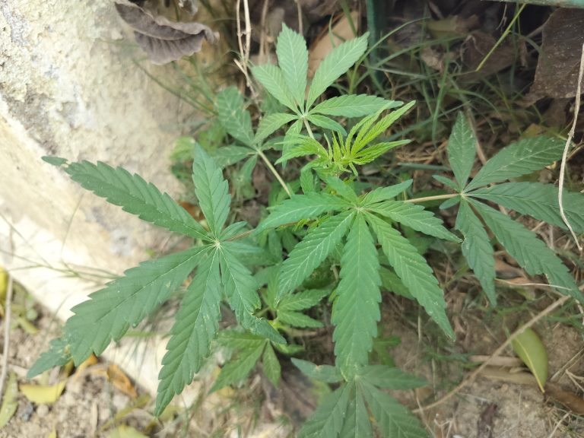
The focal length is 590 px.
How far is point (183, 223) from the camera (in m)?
0.374
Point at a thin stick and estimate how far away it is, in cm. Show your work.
Position in the image: (496, 353)
Edge pixels: (417, 413), (566, 296)
Size in the image = √((566 - 417)² + (413 - 296)²) = 189 px
Physical size ≈ 14.8 cm
Distance from the camera = focal length × physical size / size in the image = 590 × 14.8 / 189 = 46.2 cm
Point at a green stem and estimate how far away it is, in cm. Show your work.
Position in the image: (432, 198)
Edge pixels: (404, 201), (458, 195)
Size in the image = √((458 - 404)² + (201 - 195)²) = 54 px
Physical size ≈ 3.6 cm
Distance from the camera = focal length × physical size / size in the image = 590 × 3.6 / 54 = 39.3 cm
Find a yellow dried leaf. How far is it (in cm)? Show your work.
Position in the image: (532, 354)
Edge pixels: (522, 331), (544, 391)
Size in the image = √((544 - 522)² + (391 - 331)²) = 64 px
Physical size ≈ 5.0 cm
Distance from the camera = focal length × physical size / size in the image = 590 × 5.0 / 64 = 46.1 cm
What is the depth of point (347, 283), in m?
0.337
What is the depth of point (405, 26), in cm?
47.7
